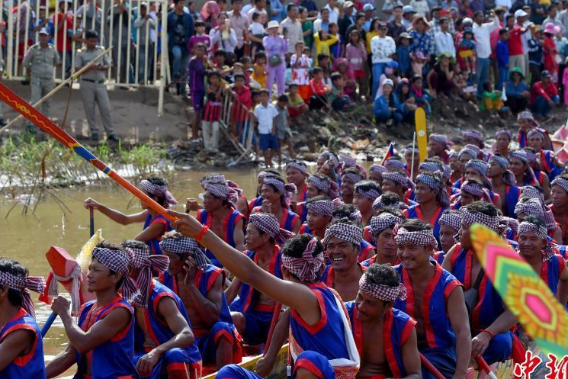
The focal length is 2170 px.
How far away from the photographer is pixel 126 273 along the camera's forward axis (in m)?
12.0

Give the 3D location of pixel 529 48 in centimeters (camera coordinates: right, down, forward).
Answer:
(471, -271, 4166)

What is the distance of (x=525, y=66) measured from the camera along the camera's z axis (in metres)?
41.9

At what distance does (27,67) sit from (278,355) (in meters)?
17.4

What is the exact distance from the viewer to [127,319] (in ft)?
38.2

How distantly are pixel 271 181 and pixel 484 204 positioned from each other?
13.4 ft

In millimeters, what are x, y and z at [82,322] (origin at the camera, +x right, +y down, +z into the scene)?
(-1126, 747, 12155)

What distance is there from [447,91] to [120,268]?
2932 centimetres

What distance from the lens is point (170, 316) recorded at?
499 inches

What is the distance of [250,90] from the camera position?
109ft

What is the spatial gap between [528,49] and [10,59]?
1295 centimetres

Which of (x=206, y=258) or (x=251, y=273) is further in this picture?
(x=206, y=258)

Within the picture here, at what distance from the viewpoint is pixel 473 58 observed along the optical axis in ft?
132

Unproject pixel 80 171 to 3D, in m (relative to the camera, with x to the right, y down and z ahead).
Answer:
(-2.72, -0.23, 28.98)

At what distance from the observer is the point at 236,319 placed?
15207mm

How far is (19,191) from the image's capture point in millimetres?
27949

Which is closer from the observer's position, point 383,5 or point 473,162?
point 473,162

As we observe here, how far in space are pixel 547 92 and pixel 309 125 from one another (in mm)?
7693

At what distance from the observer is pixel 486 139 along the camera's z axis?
40.0m

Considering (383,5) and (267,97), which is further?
(383,5)

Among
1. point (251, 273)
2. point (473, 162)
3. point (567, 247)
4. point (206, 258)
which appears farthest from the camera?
point (473, 162)

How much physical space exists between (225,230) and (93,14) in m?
14.7

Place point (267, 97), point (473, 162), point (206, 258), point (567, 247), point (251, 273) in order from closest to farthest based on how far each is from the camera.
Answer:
point (251, 273), point (206, 258), point (567, 247), point (473, 162), point (267, 97)
